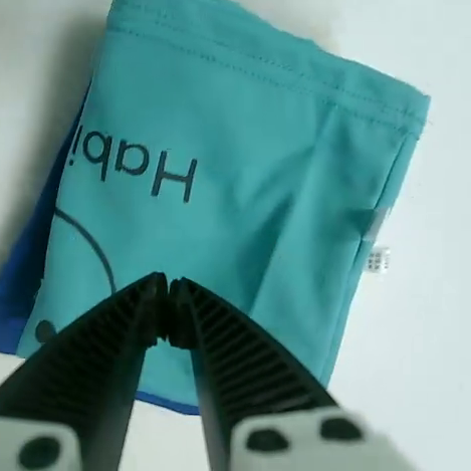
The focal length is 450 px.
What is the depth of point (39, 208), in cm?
20.7
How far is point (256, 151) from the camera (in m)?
0.18
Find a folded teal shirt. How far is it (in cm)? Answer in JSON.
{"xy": [266, 190], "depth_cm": 18.8}
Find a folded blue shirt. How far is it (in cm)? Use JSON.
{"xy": [5, 325], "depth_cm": 21.5}
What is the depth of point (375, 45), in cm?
23.6
